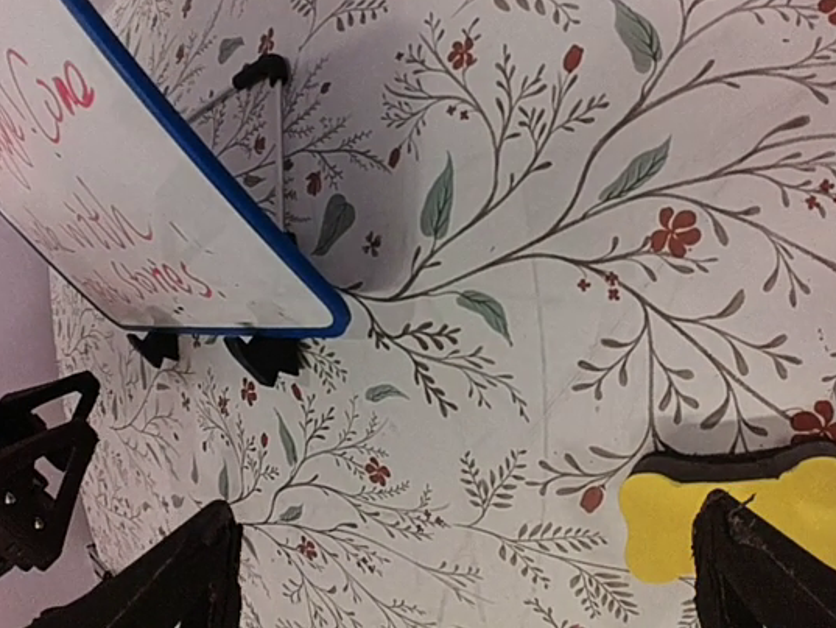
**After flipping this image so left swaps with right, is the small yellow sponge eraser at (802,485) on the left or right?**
left

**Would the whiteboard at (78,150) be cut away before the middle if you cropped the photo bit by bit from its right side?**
no

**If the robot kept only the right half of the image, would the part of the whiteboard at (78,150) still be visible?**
no

